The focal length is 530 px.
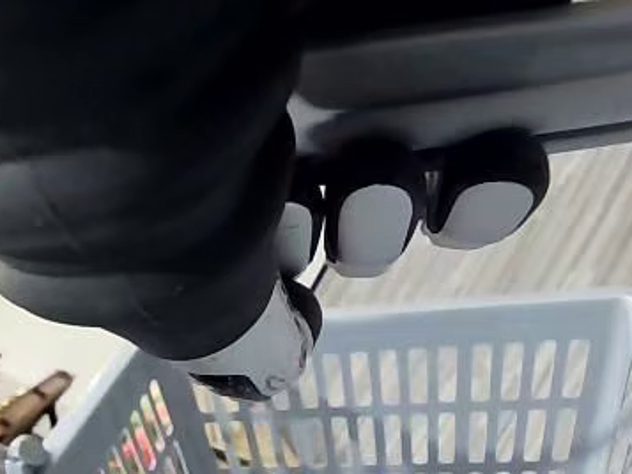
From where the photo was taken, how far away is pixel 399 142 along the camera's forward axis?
0.101 m

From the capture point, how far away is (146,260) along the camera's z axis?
0.063 meters

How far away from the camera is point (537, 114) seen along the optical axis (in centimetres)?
10.1

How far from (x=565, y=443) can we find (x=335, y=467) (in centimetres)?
13.0

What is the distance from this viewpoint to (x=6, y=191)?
0.180 feet

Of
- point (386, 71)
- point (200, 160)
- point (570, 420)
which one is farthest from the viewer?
point (570, 420)

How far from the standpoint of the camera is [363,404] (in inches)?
12.13

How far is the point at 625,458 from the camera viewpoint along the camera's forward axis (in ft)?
0.871

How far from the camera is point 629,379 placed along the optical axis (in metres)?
0.271

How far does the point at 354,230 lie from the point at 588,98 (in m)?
0.045

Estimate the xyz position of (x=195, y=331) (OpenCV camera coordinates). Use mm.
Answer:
(-18, 14, 77)

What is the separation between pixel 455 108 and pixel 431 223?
2.4 cm

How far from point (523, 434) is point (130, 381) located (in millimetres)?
215

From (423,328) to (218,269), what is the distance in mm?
243

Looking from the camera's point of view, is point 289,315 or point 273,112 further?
point 289,315

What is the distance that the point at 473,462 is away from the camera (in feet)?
0.985

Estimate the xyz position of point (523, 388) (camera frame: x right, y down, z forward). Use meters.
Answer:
(0.110, 0.080, 0.284)

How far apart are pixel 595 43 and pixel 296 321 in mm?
68

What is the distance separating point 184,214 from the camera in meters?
0.061

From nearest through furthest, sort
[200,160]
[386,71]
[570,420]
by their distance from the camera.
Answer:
[200,160], [386,71], [570,420]

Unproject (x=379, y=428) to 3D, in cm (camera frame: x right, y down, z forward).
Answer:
(3.8, 11.4, 30.9)

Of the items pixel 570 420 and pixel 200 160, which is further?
pixel 570 420

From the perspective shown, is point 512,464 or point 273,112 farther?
point 512,464
